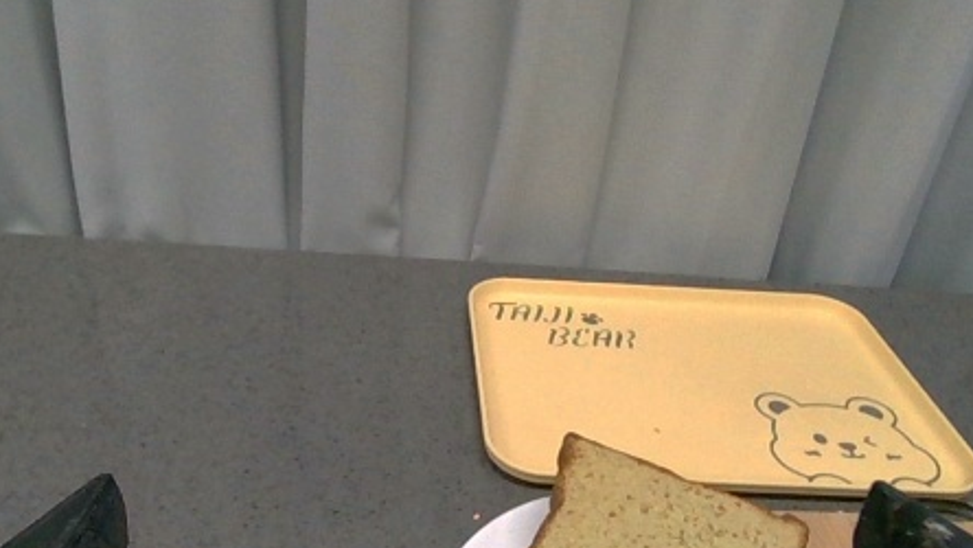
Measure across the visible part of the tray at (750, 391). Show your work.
Physical span ≈ 31.1 cm
Opposite edges: (479, 377), (929, 400)
Apparent span = √((929 − 479)² + (400 − 377)²) = 451 px
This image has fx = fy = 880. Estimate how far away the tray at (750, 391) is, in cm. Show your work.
Depth = focal length × physical span ÷ apparent span = 880 × 31.1 ÷ 451 = 60.7 cm
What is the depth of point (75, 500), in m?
0.092
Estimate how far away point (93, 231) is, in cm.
74.2
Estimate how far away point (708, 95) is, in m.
0.663
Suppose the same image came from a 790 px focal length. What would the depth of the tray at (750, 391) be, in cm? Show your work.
Depth = focal length × physical span ÷ apparent span = 790 × 31.1 ÷ 451 = 54.5 cm
